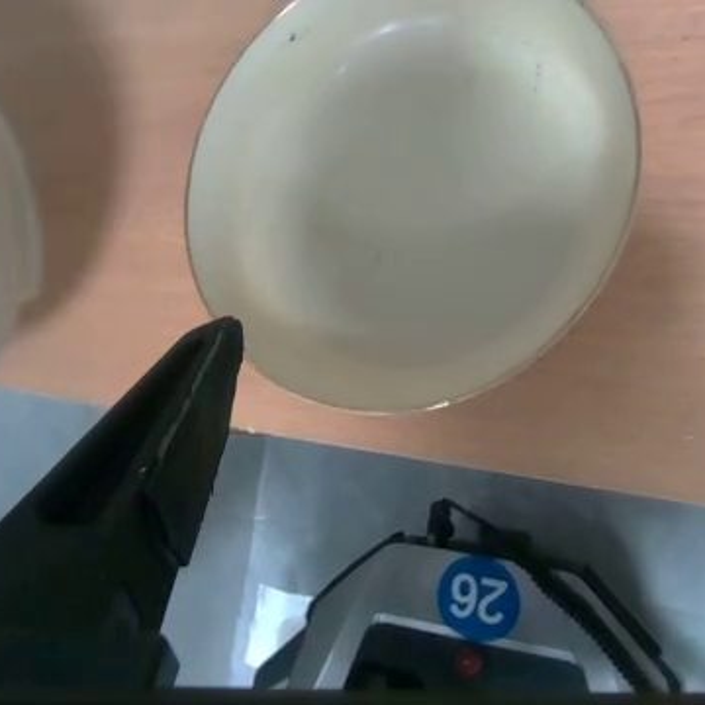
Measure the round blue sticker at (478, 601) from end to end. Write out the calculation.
Actual span ≈ 9.9 cm
Edges: (478, 557), (478, 641)
Apparent span = 641 − 557 = 84 px
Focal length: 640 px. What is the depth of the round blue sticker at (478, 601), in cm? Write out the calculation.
Depth = focal length × actual span ÷ apparent span = 640 × 9.9 ÷ 84 = 75.4 cm
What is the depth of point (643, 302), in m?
0.192
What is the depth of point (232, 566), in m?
1.047
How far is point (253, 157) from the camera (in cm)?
22.4
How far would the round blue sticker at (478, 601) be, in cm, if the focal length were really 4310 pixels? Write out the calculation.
Depth = focal length × actual span ÷ apparent span = 4310 × 9.9 ÷ 84 = 508.0 cm
